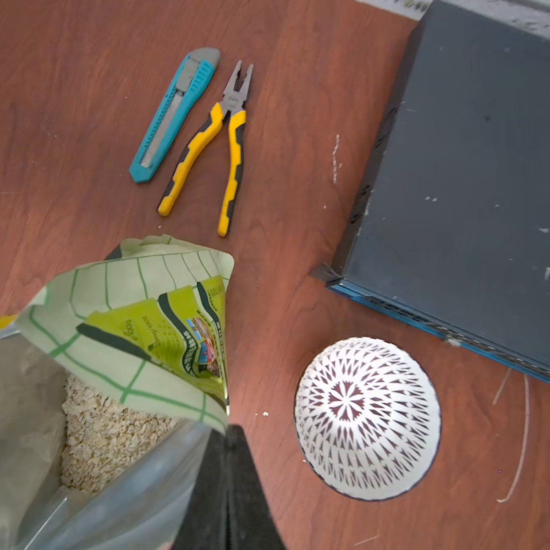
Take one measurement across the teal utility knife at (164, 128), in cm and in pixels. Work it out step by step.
True span ≈ 16.3 cm
Opposite edges: (135, 181), (209, 48)
Span in the image = √((209 − 135)² + (181 − 48)²) = 152 px
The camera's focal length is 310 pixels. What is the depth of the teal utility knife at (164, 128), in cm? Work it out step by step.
Distance from the camera = focal length × true span ÷ span in the image = 310 × 16.3 ÷ 152 = 33.2 cm
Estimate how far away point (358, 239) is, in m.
0.276
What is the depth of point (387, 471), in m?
0.250
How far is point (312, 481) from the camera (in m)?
0.286
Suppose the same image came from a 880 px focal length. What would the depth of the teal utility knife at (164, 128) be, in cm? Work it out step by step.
Distance from the camera = focal length × true span ÷ span in the image = 880 × 16.3 ÷ 152 = 94.4 cm
